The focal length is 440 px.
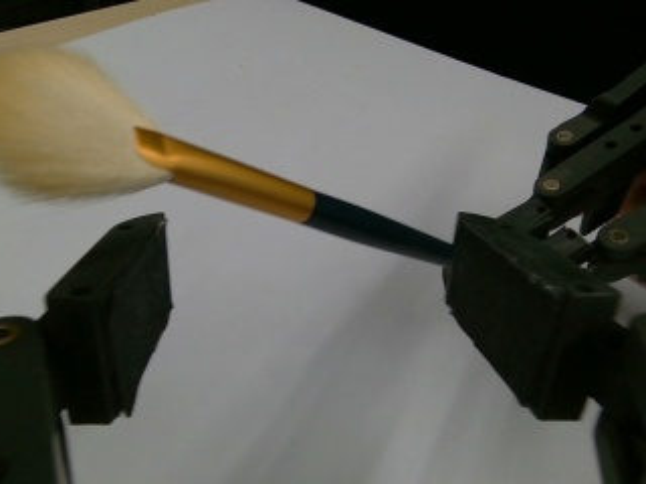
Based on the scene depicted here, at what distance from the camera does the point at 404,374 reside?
192mm

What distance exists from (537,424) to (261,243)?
148 millimetres

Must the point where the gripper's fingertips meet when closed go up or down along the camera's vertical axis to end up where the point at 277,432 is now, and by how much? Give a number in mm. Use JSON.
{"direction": "down", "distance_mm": 69}

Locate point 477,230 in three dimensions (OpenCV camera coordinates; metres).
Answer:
(0.032, -0.002, 0.094)

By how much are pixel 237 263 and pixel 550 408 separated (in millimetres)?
162

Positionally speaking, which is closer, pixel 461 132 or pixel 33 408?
pixel 33 408

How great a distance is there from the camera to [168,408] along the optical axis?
15.8 centimetres

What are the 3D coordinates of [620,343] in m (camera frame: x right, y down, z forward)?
(0.046, 0.016, 0.072)

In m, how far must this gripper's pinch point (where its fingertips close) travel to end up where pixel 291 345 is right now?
0.089

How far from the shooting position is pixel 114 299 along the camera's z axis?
65 mm

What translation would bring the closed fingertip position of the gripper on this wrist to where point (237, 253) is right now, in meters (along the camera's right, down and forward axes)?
(-0.043, 0.004, 0.108)

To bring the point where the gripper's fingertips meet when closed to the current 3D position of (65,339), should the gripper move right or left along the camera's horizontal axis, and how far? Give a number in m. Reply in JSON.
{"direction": "left", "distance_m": 0.039}

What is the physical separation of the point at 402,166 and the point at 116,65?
0.766 ft

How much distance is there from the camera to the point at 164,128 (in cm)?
28.3

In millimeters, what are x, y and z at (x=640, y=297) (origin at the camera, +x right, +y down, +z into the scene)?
(178, 31, 263)

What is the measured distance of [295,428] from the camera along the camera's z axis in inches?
6.47

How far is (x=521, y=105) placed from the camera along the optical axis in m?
0.432

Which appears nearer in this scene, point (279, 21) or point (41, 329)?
point (41, 329)

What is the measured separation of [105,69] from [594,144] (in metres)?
0.323

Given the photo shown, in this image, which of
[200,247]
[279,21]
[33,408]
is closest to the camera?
[33,408]

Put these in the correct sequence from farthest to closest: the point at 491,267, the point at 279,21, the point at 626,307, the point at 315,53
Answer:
the point at 279,21 → the point at 315,53 → the point at 626,307 → the point at 491,267

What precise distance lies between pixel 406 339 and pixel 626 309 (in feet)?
0.443

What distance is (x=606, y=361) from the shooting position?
7.3cm

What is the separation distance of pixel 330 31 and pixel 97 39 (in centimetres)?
23.9

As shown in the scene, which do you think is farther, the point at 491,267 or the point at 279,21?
the point at 279,21

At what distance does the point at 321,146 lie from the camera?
30.8 cm

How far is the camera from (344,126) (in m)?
0.334
